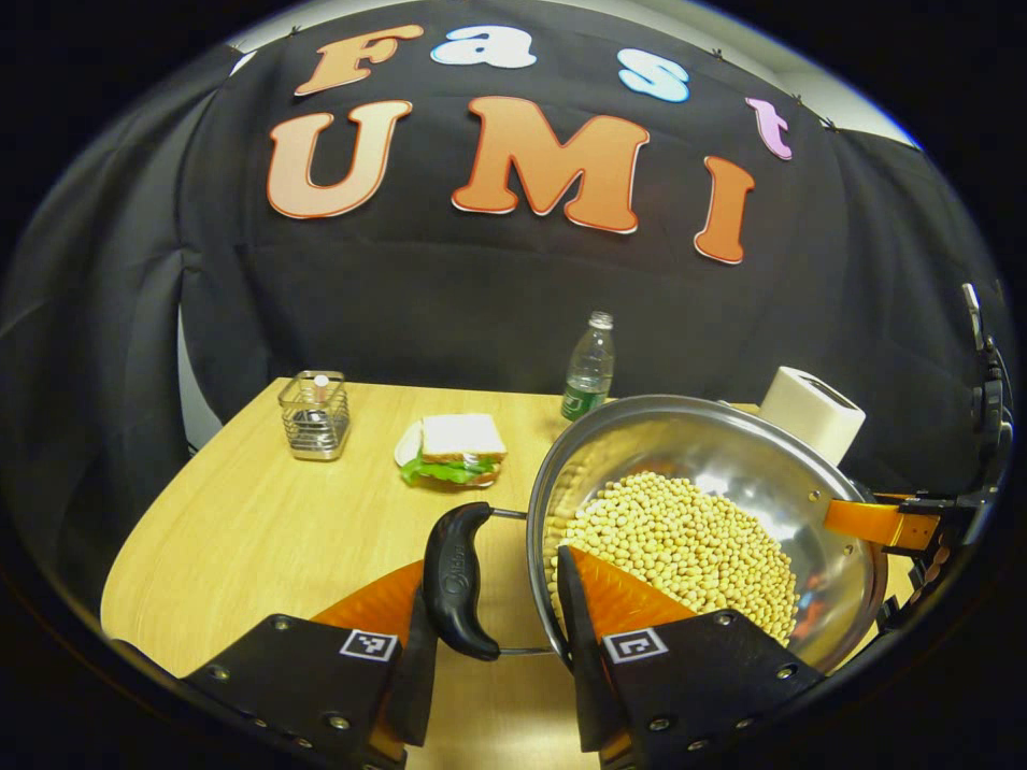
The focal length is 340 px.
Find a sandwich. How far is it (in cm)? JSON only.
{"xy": [461, 451], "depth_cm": 41.8}
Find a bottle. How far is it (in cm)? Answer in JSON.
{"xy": [590, 359], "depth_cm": 44.5}
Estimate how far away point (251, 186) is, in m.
0.482
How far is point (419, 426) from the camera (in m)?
0.501
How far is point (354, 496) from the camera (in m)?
0.370
